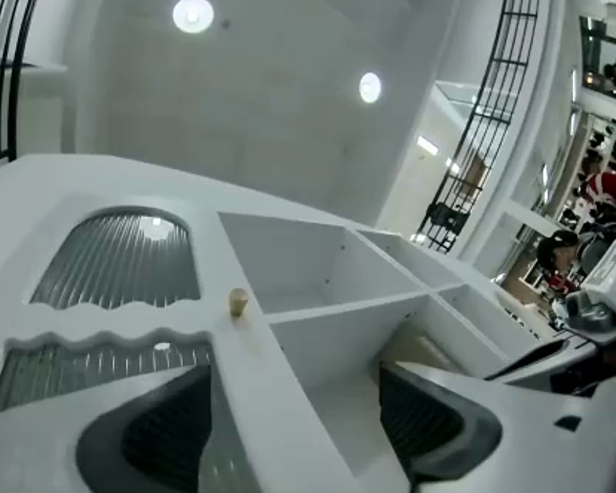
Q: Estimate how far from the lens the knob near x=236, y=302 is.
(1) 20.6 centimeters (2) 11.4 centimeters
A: (1) 20.6 centimeters
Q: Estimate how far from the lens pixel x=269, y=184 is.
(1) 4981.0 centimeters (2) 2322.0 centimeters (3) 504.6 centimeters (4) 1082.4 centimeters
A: (3) 504.6 centimeters
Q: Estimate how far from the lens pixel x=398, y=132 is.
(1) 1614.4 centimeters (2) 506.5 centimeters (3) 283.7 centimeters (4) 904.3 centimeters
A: (2) 506.5 centimeters
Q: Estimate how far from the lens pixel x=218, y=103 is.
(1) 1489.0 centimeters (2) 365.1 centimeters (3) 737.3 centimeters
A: (2) 365.1 centimeters
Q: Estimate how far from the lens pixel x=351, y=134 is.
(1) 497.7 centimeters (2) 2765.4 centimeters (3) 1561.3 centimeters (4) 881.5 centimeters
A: (1) 497.7 centimeters
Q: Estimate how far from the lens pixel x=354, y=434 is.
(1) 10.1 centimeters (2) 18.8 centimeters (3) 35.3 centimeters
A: (3) 35.3 centimeters
